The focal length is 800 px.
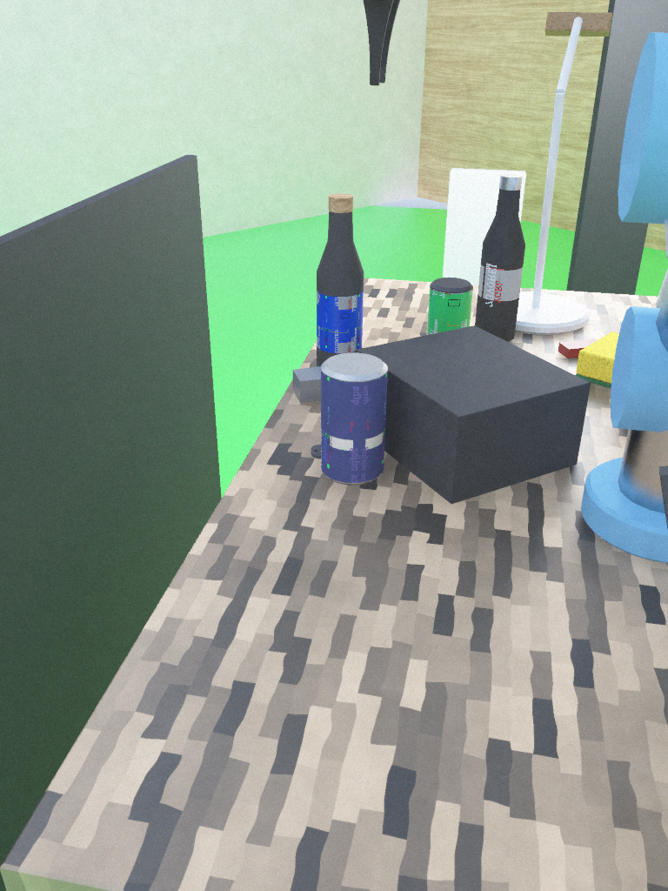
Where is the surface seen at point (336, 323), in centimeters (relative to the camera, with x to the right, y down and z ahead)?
(0.3, -15.4, 101.1)

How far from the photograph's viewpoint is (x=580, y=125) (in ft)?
14.911

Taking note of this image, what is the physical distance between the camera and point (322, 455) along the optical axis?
82.7cm

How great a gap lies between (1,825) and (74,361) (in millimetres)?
593

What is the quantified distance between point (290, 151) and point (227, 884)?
478.9 centimetres

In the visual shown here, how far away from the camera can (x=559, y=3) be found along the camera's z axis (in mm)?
4414

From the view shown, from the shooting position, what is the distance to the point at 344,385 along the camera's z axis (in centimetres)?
76.5

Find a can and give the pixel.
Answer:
[353, 418]

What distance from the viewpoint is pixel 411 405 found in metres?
0.813

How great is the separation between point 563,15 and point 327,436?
781 millimetres

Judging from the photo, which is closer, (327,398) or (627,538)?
(627,538)

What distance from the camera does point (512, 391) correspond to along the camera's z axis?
0.795 m

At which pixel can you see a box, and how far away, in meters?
(478, 412), 0.754 meters

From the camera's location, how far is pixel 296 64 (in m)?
4.598

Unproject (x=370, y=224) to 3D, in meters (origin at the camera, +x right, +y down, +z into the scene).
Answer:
(0.227, -1.358, 4.918)

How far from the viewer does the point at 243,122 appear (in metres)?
4.506

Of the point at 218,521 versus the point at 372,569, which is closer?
the point at 372,569

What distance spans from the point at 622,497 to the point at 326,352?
1.438 feet

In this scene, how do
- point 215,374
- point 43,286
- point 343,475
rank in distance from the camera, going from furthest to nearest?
point 215,374 > point 43,286 > point 343,475
